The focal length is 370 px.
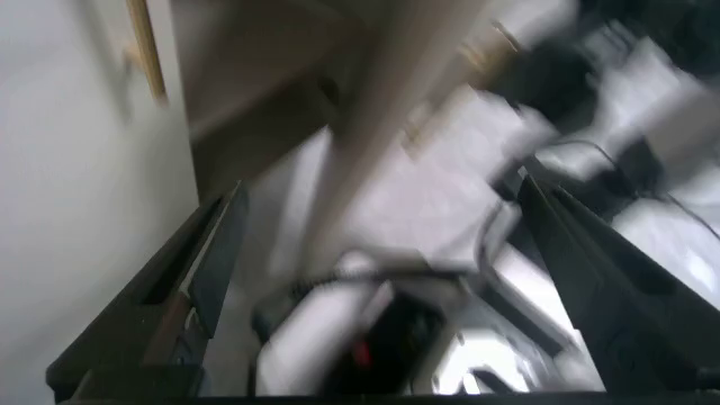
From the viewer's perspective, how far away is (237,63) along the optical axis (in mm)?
509

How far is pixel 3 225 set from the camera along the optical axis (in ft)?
0.912

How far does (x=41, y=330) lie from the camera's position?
1.491 feet

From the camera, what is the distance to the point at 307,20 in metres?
0.594

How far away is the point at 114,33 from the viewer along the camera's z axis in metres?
0.233

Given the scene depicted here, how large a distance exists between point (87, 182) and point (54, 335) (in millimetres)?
322

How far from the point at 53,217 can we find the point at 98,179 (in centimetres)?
4.8

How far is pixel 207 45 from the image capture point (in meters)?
0.503

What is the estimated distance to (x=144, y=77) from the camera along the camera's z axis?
0.926 ft

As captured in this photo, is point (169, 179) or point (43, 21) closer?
point (43, 21)

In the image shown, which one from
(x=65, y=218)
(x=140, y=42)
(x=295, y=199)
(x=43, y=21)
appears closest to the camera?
(x=43, y=21)

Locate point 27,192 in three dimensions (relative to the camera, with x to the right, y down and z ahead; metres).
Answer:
(-0.250, -0.010, 0.273)

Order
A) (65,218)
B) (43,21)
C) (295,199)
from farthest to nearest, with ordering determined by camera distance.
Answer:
(295,199) > (65,218) > (43,21)

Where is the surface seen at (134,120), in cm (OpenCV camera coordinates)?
(-19.2, -7.3, 31.0)

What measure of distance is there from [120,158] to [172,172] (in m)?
0.096

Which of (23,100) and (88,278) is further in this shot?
(88,278)

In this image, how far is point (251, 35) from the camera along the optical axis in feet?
1.766

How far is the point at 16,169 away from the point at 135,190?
14.4 cm

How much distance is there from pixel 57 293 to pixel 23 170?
237 millimetres

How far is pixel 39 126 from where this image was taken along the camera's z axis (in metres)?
0.239

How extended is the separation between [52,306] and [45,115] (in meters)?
0.314

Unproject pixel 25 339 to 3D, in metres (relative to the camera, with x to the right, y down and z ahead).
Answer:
(-0.406, 0.161, 0.440)
